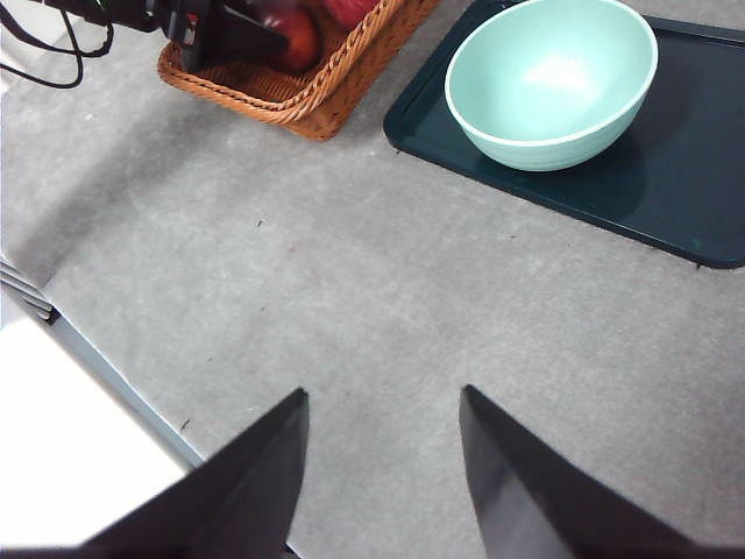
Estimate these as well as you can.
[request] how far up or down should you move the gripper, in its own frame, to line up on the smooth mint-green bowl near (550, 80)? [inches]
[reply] up 2.7 inches
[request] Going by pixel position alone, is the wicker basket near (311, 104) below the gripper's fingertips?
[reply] no
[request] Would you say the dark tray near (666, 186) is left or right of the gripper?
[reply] right
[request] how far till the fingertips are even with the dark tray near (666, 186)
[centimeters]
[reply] 20.6 centimeters
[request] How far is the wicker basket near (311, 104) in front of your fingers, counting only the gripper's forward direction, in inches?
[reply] 11.2 inches
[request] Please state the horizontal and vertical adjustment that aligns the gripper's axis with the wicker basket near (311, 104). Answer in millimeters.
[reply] left 50 millimeters, up 52 millimeters
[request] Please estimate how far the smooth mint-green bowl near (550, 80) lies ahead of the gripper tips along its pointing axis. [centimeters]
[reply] 28.7 centimeters
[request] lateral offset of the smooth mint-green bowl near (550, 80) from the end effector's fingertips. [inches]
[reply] right 4.6 inches
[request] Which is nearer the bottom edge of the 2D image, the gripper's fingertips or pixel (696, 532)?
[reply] pixel (696, 532)
